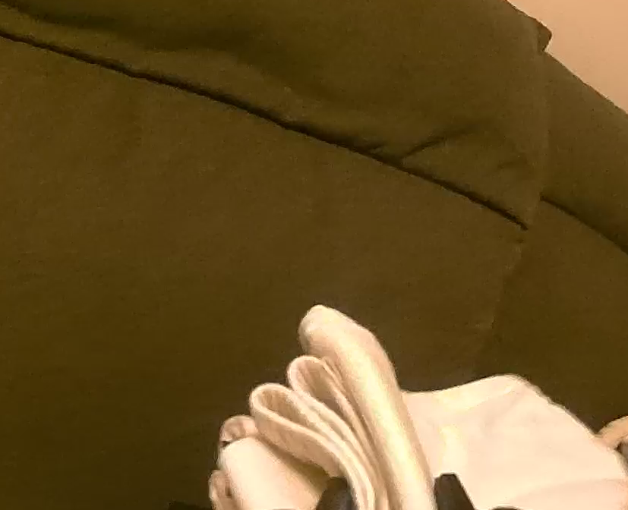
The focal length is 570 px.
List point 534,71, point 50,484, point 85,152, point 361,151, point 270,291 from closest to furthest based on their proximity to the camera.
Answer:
point 50,484, point 85,152, point 270,291, point 361,151, point 534,71

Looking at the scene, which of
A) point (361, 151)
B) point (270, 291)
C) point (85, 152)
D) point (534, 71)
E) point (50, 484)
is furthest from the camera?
point (534, 71)

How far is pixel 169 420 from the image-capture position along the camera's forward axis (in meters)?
0.30

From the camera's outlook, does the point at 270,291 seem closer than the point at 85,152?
No

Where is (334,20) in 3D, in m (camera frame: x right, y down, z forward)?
(0.010, -0.163, 0.370)

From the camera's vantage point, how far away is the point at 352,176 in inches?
14.82

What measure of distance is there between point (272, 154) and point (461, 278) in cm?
16.4

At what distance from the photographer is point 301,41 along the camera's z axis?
0.36 m

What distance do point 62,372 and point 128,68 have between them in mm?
180

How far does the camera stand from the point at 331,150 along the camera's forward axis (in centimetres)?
37.3

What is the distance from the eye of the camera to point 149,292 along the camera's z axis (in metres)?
0.30

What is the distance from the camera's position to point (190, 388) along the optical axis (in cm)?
30.8

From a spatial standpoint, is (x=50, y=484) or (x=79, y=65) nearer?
(x=50, y=484)

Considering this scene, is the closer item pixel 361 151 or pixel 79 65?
pixel 79 65

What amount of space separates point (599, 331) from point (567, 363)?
2.07 inches

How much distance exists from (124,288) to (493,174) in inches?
11.21

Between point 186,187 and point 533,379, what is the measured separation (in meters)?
0.33

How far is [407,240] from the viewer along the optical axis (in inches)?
15.24

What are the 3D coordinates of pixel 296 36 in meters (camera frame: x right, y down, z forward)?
(-0.015, -0.147, 0.360)

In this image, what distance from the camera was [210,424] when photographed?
310 millimetres

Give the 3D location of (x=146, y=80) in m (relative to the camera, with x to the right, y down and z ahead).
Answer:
(-0.103, -0.109, 0.328)

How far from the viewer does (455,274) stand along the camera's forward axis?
1.324 ft

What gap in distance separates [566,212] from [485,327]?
0.16 m
